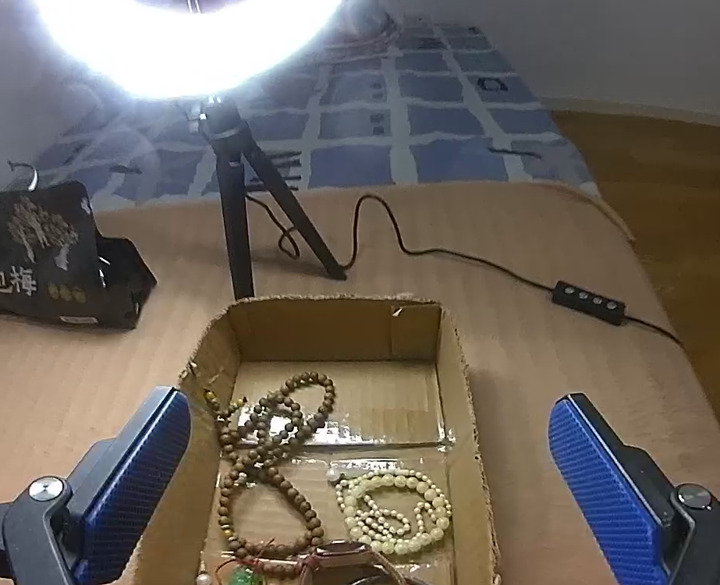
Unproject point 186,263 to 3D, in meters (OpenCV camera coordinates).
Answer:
(-0.184, -0.029, 0.485)

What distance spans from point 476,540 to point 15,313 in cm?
49.0

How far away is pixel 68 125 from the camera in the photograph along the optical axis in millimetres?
908

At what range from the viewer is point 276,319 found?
1.150 ft

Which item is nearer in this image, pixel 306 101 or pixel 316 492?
pixel 316 492

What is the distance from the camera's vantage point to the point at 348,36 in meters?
0.98

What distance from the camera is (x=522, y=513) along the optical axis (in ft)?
0.90

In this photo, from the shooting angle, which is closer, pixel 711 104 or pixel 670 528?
pixel 670 528

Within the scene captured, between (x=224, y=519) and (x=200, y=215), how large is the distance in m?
0.38

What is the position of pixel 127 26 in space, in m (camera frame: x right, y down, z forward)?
(-0.166, -0.185, 0.272)

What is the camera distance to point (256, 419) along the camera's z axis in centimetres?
32.4

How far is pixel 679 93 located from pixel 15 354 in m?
2.07

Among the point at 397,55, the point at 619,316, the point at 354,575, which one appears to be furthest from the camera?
the point at 397,55

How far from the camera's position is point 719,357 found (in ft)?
2.40

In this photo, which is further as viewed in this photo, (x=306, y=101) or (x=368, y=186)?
(x=306, y=101)

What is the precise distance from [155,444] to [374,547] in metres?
0.21

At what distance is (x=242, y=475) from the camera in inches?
11.85

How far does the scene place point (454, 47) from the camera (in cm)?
109.9

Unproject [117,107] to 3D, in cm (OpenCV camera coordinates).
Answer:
(-56.5, -41.8, 94.8)

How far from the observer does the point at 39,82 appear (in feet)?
2.55

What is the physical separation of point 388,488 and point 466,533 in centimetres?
6.7

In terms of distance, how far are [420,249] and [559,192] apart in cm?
21.3

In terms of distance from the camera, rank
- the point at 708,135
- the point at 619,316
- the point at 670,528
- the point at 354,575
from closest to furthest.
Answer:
1. the point at 670,528
2. the point at 354,575
3. the point at 619,316
4. the point at 708,135
